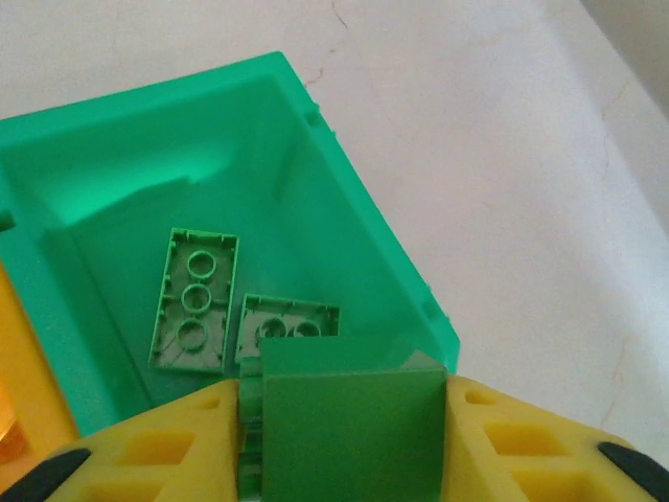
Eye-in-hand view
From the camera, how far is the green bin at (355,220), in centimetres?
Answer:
approximately 16.3 cm
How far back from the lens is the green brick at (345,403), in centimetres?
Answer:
approximately 8.1 cm
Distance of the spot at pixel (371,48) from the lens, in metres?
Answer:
approximately 0.290 m
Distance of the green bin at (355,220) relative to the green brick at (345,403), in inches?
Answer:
approximately 3.6 in
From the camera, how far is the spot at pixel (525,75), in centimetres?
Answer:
approximately 32.5 cm
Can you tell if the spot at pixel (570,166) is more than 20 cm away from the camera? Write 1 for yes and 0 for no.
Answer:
1
